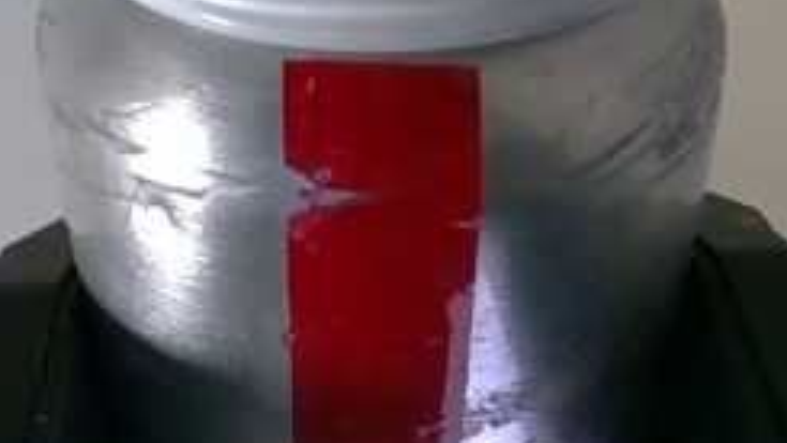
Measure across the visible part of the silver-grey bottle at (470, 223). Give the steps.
True size ≈ 4.6 cm
Edges: (69, 223), (692, 223)
Apparent size = 692 - 69 = 623 px
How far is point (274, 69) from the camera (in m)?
0.077
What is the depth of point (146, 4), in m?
0.081
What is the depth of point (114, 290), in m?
0.095
